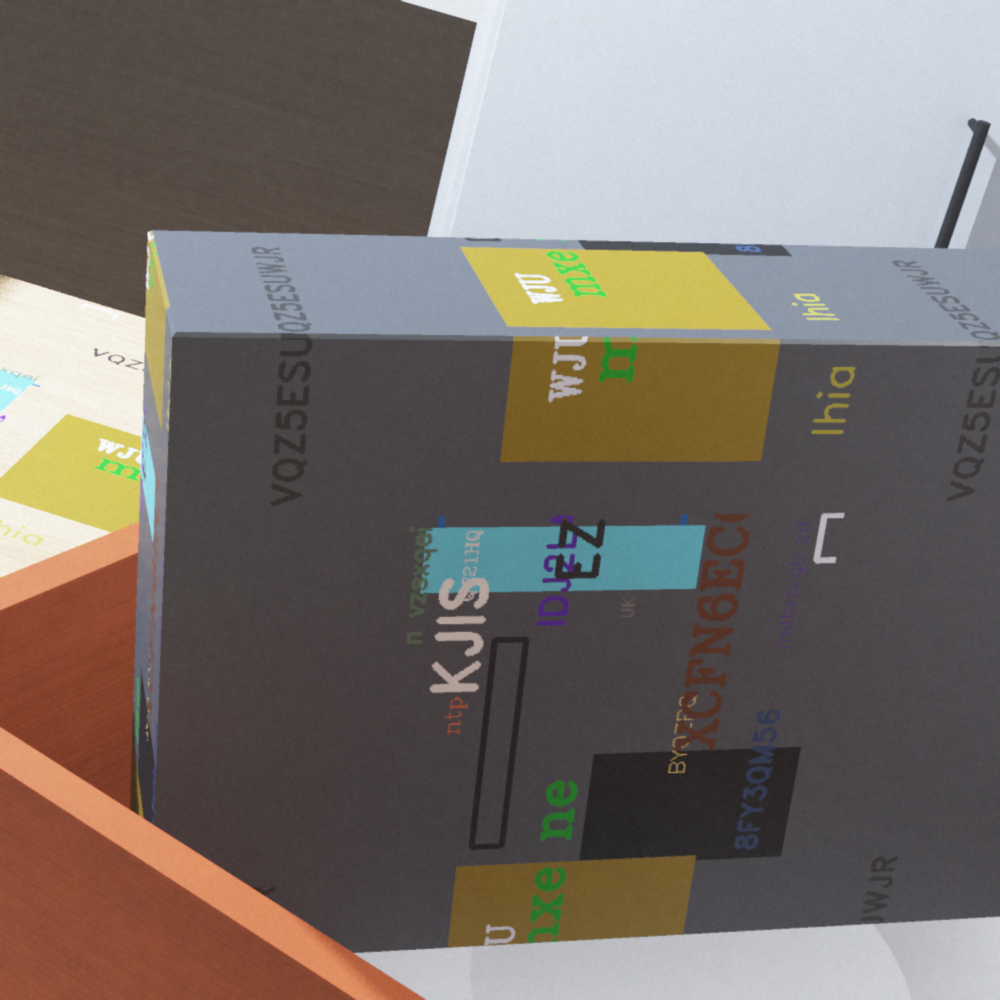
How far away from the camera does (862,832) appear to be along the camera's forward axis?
0.525m

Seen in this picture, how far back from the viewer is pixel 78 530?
2.647ft

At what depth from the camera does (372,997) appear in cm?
42.9

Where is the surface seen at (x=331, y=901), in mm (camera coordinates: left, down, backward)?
(38, 92, -500)

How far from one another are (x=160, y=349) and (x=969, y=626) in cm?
19.5

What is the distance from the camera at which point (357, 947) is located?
50.8 cm

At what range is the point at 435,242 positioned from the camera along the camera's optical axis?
1.630 feet

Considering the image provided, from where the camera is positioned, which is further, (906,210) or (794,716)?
(906,210)

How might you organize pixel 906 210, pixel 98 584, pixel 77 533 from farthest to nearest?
pixel 906 210
pixel 77 533
pixel 98 584

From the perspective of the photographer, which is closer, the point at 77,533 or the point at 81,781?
the point at 81,781

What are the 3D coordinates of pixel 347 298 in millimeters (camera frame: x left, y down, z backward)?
(32, -42, -459)

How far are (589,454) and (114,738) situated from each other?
0.191 meters

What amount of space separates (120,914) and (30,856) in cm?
2.6

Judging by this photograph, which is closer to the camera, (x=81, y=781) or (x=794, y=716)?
(x=81, y=781)

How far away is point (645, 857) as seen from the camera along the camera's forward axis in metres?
0.514

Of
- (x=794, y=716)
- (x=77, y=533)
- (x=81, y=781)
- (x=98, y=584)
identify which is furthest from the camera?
(x=77, y=533)

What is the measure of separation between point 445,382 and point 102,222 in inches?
118.57

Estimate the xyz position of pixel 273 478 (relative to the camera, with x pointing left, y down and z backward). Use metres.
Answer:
(0.047, -0.004, -0.450)

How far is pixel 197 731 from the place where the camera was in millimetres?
473

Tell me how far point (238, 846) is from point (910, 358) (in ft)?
0.598

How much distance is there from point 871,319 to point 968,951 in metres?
0.181

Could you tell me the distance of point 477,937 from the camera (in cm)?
51.4

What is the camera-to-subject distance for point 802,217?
1.804 metres
